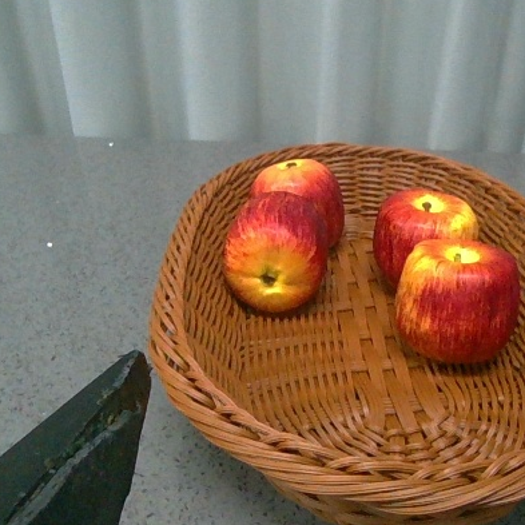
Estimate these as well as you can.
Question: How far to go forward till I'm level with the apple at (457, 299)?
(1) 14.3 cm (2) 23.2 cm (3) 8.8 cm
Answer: (1) 14.3 cm

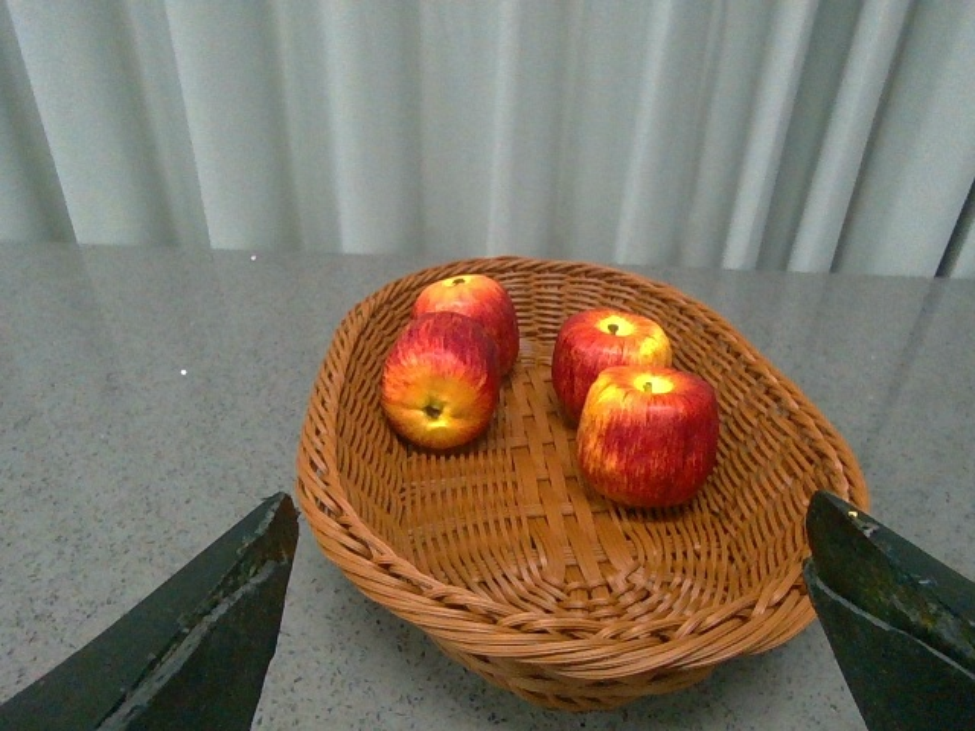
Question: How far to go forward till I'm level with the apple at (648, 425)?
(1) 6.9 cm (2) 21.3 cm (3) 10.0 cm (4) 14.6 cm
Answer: (4) 14.6 cm

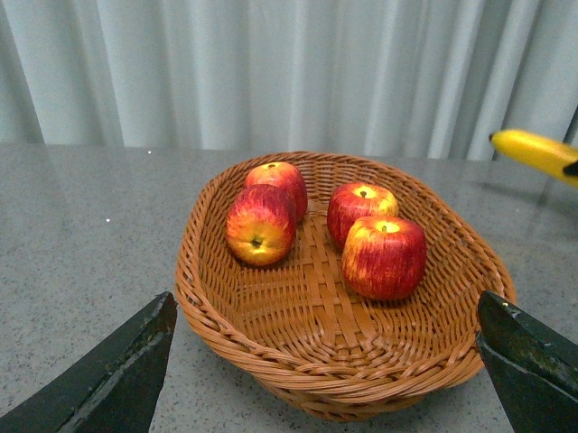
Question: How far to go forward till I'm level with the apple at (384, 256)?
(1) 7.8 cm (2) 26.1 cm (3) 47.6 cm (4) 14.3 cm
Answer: (4) 14.3 cm

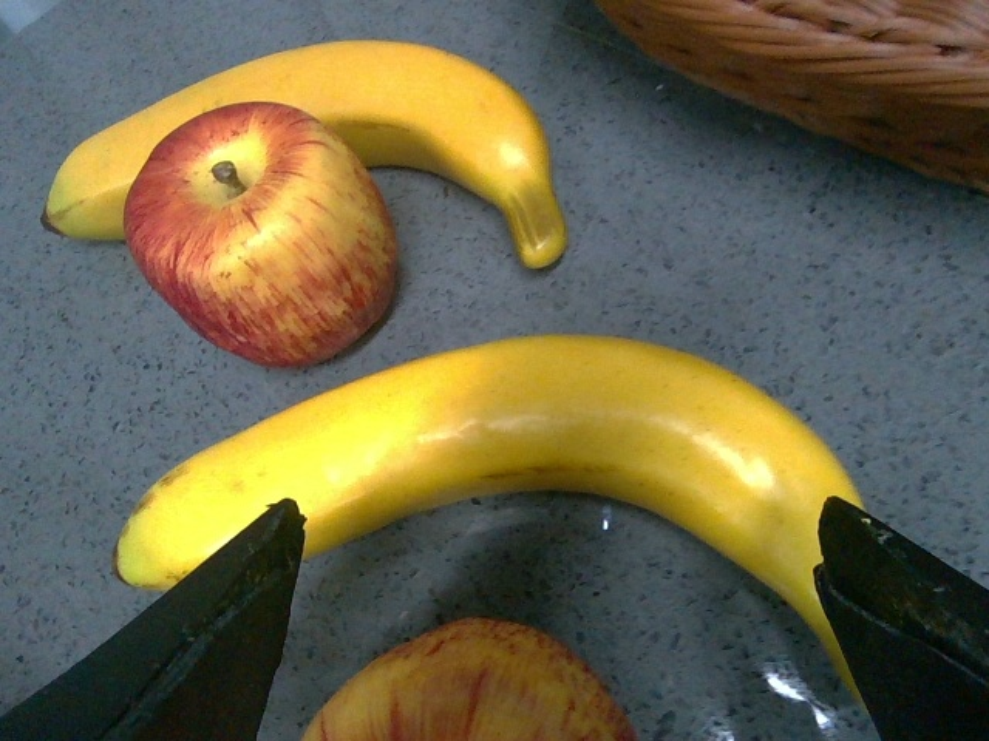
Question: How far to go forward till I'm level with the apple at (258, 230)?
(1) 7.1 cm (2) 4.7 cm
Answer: (1) 7.1 cm

